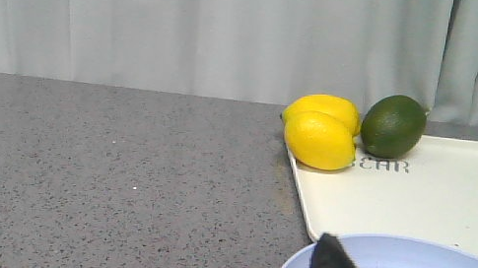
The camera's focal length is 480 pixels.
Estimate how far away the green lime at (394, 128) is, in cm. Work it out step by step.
Real size ~ 6.3 cm
Opposite edges: (372, 107), (412, 146)
Apparent size = sqrt((412 - 372)**2 + (146 - 107)**2) = 56 px
Depth = focal length * real size / apparent size = 480 * 6.3 / 56 = 54.0 cm
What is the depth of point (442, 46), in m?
0.641
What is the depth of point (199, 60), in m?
0.700
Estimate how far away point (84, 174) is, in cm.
50.2
